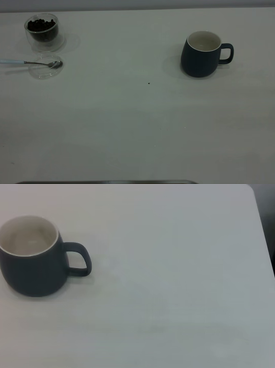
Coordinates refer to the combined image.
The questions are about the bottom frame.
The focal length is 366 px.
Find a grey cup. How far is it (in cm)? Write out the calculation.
Pixel: (29, 257)
Opposite edges: (1, 272), (62, 240)
Span in pixels = √((62 − 1)² + (272 − 240)²) = 69 px
Actual span ≈ 9.8 cm
Distance from the camera = focal length × actual span / span in pixels = 366 × 9.8 / 69 = 52.0 cm
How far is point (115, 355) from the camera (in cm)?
52.5
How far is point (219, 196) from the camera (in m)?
0.728
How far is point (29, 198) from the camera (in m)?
0.656
